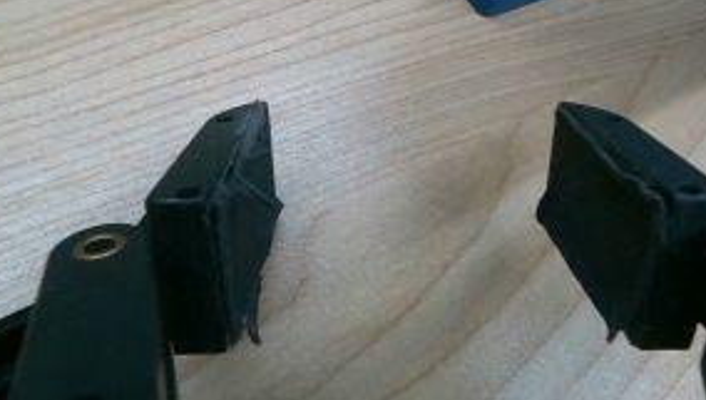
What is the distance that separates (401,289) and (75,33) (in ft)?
0.31

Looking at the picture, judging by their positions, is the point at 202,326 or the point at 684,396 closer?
the point at 202,326

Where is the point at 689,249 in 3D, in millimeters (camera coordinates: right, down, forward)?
(45, 7, 70)

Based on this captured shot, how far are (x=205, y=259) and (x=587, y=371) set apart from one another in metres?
0.08

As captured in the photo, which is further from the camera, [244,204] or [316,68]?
[316,68]

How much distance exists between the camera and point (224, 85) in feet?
0.41

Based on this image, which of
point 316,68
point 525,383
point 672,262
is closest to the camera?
point 672,262

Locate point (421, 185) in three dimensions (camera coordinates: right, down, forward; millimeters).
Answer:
(16, -4, 124)

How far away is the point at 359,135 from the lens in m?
0.13

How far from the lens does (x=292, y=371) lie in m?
0.10

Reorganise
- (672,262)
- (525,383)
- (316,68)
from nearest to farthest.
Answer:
(672,262) → (525,383) → (316,68)

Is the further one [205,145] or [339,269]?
[339,269]

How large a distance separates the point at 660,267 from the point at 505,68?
3.33 inches

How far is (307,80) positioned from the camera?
0.13m

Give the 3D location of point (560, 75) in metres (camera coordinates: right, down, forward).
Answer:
(0.058, -0.034, 0.145)

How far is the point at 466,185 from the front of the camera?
0.13 meters

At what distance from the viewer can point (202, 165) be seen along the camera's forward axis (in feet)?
0.26

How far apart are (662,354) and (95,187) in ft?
0.41

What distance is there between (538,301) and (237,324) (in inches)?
2.69

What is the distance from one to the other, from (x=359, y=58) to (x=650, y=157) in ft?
0.26

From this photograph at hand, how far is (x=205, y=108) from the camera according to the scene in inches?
4.79

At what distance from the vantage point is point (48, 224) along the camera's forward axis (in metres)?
0.11

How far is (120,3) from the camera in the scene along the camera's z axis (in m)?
0.13
